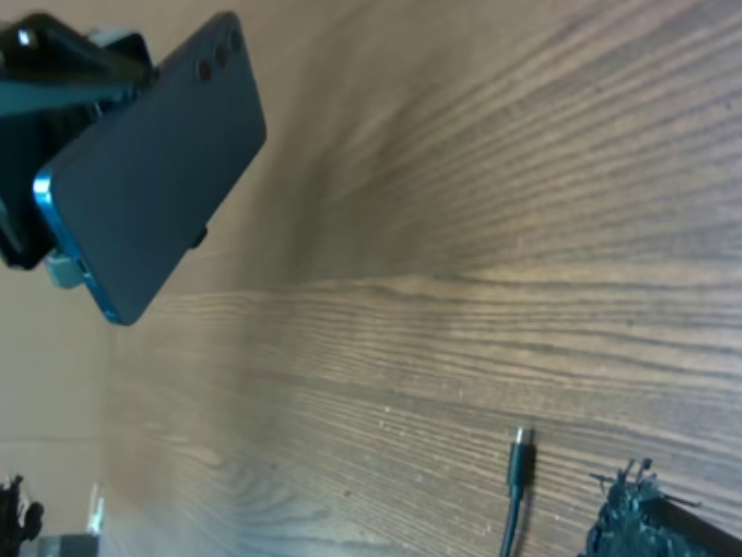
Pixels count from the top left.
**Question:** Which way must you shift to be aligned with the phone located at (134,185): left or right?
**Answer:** left

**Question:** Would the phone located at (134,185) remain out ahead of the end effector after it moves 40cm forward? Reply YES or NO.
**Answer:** NO

